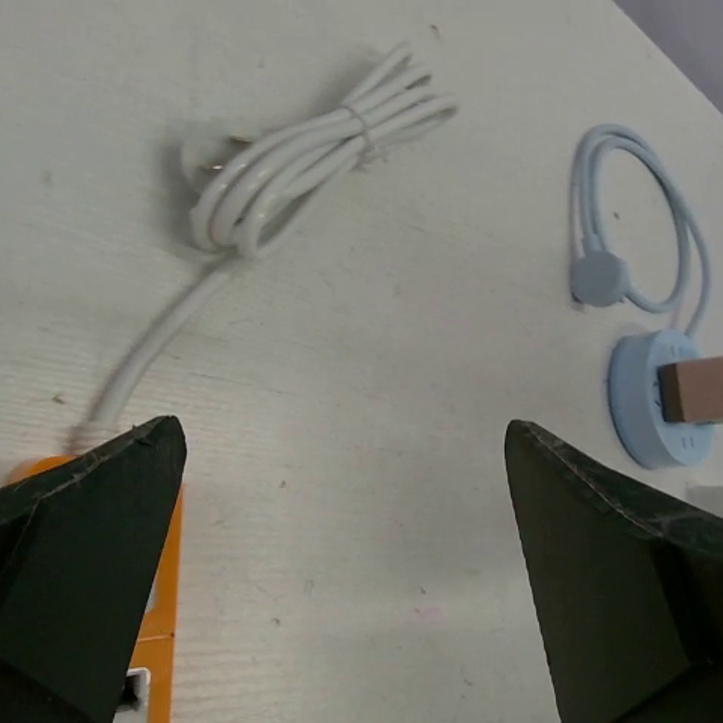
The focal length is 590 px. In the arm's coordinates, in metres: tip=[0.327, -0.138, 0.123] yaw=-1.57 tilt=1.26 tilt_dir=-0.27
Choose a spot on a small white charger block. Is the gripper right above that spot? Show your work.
Small white charger block: pixel (711, 497)
Spot straight below the gripper: (179, 466)
Error right in the image ~ 0.413 m
Error up in the image ~ 0.000 m
Image right, in the arm's axes = (cos(yaw), sin(yaw)) = (cos(-1.57), sin(-1.57)) = (0.001, -1.000)
Image up, in the arm's axes = (-sin(yaw), cos(yaw)) = (1.000, 0.001)
Move = error right * image right + error up * image up = 0.413 * (0.001, -1.000) + 0.000 * (1.000, 0.001) = (0.000, -0.413) m
New position = tip + move = (0.327, -0.138) + (0.000, -0.413) = (0.327, -0.551) m
Distance to move = sqrt(0.000**2 + (-0.413)**2) = 0.413 m
Lined up (within 0.02 m)? 0.413 >= 0.02, so no
